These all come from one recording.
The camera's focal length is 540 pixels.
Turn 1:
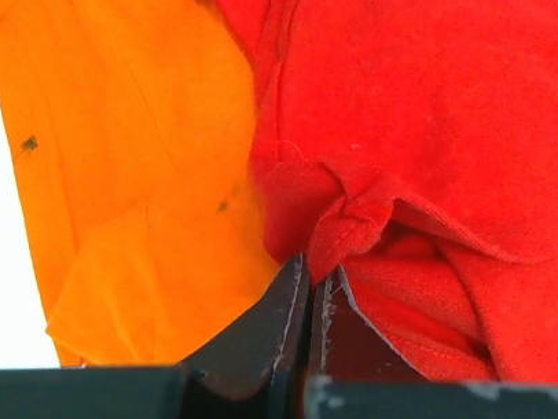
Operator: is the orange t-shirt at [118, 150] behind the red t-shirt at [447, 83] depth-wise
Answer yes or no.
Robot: yes
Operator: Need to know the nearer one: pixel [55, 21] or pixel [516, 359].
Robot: Of pixel [55, 21] and pixel [516, 359], the one in front from the camera's view is pixel [516, 359].
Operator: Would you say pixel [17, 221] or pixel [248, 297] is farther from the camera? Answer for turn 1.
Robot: Given pixel [17, 221] and pixel [248, 297], the farther one from the lens is pixel [17, 221].
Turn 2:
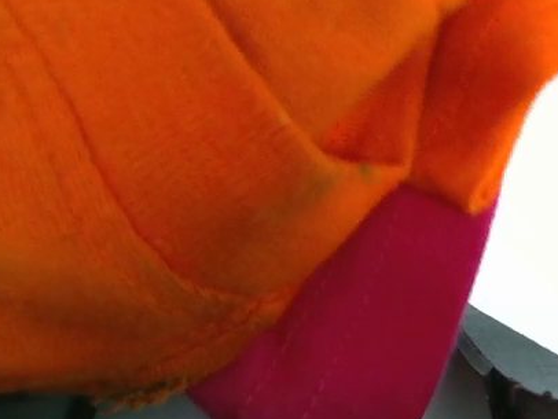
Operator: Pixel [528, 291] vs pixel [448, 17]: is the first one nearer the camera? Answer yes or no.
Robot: no
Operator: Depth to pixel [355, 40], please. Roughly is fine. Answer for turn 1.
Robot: The distance from the camera to pixel [355, 40] is 18 centimetres.
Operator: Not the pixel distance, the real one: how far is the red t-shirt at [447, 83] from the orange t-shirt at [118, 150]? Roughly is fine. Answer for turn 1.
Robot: Going straight from the red t-shirt at [447, 83] to the orange t-shirt at [118, 150] covers 13 centimetres.
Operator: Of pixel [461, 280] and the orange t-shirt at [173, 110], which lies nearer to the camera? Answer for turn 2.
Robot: Of pixel [461, 280] and the orange t-shirt at [173, 110], the camera is closer to the orange t-shirt at [173, 110].
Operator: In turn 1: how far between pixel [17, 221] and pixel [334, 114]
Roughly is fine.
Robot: The straight-line distance between pixel [17, 221] and pixel [334, 114] is 16 centimetres.
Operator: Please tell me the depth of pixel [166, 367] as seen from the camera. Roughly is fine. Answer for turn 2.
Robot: The camera depth at pixel [166, 367] is 6 centimetres.
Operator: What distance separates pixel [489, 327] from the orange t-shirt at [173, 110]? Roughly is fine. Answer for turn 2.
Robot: The 3D distance between pixel [489, 327] and the orange t-shirt at [173, 110] comes to 7 centimetres.
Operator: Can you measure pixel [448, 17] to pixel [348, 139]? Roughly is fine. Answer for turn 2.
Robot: The straight-line distance between pixel [448, 17] and pixel [348, 139] is 2 centimetres.
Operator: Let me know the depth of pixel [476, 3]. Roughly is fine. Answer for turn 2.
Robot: Pixel [476, 3] sits 7 centimetres from the camera.
